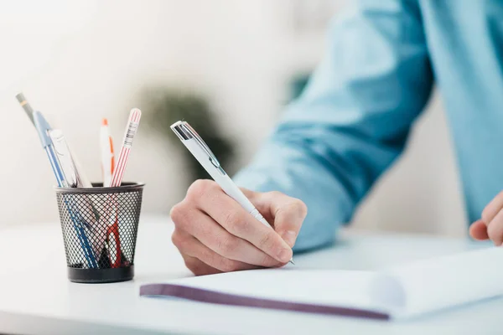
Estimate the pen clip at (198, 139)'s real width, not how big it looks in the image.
0.005 metres
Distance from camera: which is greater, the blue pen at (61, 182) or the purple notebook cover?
the blue pen
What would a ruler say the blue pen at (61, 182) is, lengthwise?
0.133 metres
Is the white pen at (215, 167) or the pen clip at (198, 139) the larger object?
the white pen
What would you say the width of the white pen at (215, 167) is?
0.011 metres
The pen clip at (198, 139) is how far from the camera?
0.713 metres
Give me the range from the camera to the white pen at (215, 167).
0.728 metres
